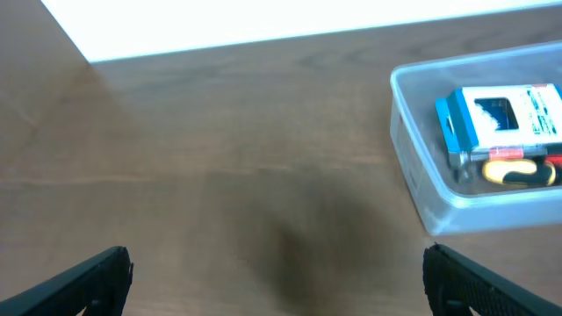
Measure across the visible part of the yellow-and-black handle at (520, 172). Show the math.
Real size ≈ 2.8 cm
Opposite edges: (520, 184), (521, 159)
Size in the image = √((521 - 520)² + (184 - 159)²) = 25 px
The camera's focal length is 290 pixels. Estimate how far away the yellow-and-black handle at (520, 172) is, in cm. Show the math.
Depth = focal length × real size / size in the image = 290 × 2.8 / 25 = 32.5 cm
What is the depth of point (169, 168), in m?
0.43
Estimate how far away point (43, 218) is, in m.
0.41
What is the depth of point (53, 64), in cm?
58.1
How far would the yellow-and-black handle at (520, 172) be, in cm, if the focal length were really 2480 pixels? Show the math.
Depth = focal length × real size / size in the image = 2480 × 2.8 / 25 = 277.8 cm
